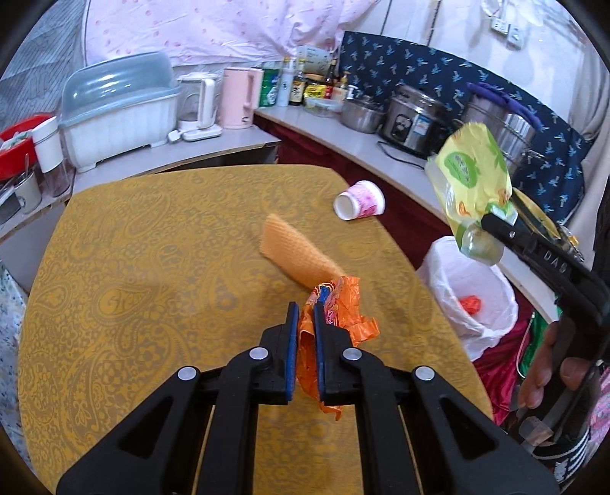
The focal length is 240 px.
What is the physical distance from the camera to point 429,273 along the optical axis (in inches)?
15.08

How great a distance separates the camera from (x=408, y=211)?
631mm

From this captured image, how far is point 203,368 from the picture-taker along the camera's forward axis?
0.695 feet

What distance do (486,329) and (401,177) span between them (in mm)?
464

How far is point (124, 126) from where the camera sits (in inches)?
17.56

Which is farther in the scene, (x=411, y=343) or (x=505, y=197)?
(x=411, y=343)

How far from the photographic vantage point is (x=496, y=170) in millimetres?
168

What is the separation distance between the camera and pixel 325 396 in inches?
2.37

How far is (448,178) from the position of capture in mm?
196

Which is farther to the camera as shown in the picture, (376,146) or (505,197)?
(376,146)

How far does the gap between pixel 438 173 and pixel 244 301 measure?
26.8cm

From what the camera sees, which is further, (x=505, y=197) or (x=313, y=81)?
(x=313, y=81)

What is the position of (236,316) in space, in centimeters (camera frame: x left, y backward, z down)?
(8.4, -26.5, 8.4)

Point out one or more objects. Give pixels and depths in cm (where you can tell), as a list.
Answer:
- yellow table [152, 267]: 28.0 cm
- tipped paper cup [360, 200]: 43.0 cm
- counter [244, 141]: 71.4 cm
- crumpled orange wrapper [338, 312]: 12.7 cm
- dish box [118, 110]
- orange cloth [293, 252]

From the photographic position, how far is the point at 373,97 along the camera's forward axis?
3.530 ft

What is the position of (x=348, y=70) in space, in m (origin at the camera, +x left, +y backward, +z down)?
(-0.245, -1.063, -1.024)

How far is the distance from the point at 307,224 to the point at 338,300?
11.54 inches

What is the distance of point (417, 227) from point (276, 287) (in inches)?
20.71
